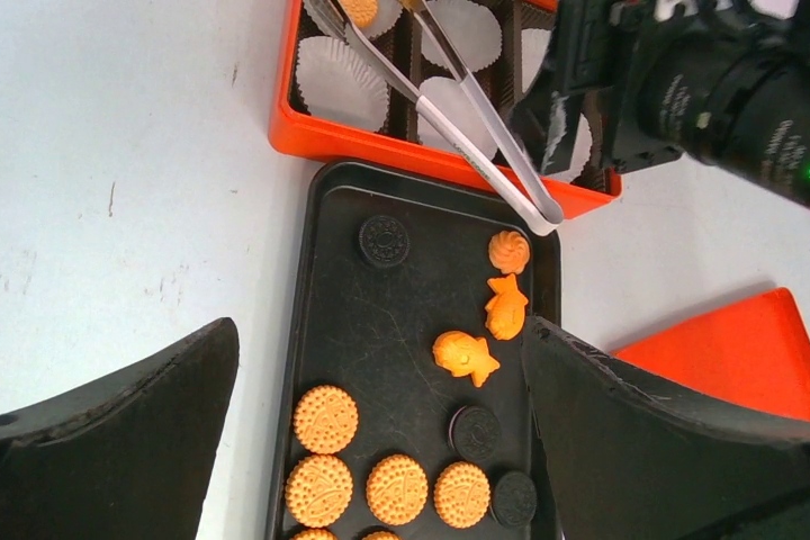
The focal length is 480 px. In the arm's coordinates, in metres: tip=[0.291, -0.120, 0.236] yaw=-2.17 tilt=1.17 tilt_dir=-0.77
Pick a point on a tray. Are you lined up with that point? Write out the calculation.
Tray: pixel (379, 338)
Spot straight below the gripper: (263, 369)
Gap right in the image ≈ 0.091 m
Gap up in the image ≈ 0.027 m
Image right, in the arm's axes = (cos(yaw), sin(yaw)) = (cos(-2.17), sin(-2.17)) = (-0.564, -0.826)
Image up, in the arm's axes = (-sin(yaw), cos(yaw)) = (0.826, -0.564)
Move = gap right * image right + gap up * image up = 0.091 * (-0.564, -0.826) + 0.027 * (0.826, -0.564) = (-0.029, -0.090) m
Goal = tip + move = (0.291, -0.120) + (-0.029, -0.090) = (0.262, -0.210) m
Length of the move = sqrt((-0.029)^2 + (-0.090)^2) = 0.095 m
Lined up (within 0.02 m)? 0.095 >= 0.02, so no
